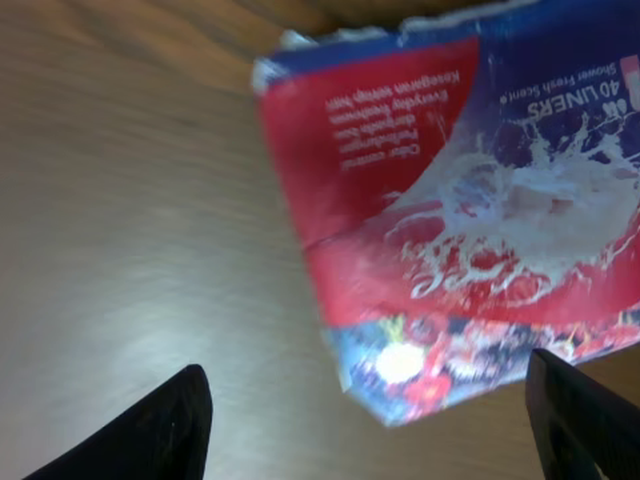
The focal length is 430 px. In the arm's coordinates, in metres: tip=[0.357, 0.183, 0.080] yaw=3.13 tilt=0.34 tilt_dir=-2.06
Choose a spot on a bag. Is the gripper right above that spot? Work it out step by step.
Bag: at (476, 134)
Spot straight below the gripper: (322, 292)
Offset right in the image ≈ 0.043 m
Offset up in the image ≈ 0.063 m
Image right, in the arm's axes = (cos(yaw), sin(yaw)) = (cos(3.13), sin(3.13)) = (-1.000, 0.012)
Image up, in the arm's axes = (-sin(yaw), cos(yaw)) = (-0.012, -1.000)
Move = offset right × image right + offset up × image up = 0.043 × (-1.000, 0.012) + 0.063 × (-0.012, -1.000) = (-0.044, -0.062) m
Goal = tip + move = (0.357, 0.183) + (-0.044, -0.062) = (0.313, 0.121) m
Length of the move = √((-0.044)² + (-0.062)²) = 0.076 m
Lined up (within 0.02 m)? 0.076 ≥ 0.02, so no
